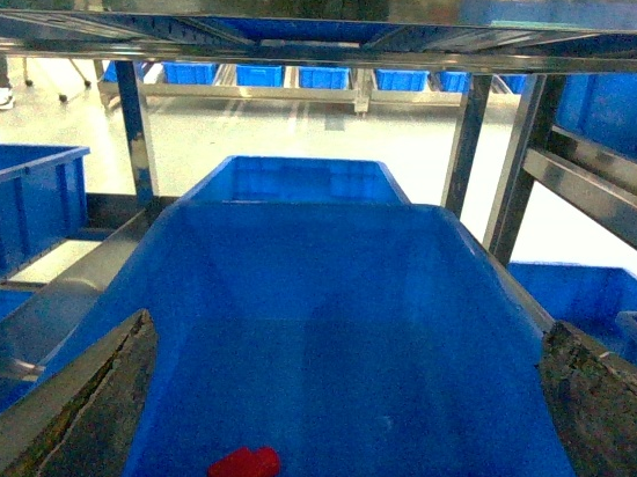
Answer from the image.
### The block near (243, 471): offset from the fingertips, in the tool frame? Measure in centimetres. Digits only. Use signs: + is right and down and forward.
(-5.6, 28.6, 15.0)

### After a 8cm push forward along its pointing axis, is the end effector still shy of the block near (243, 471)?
Yes

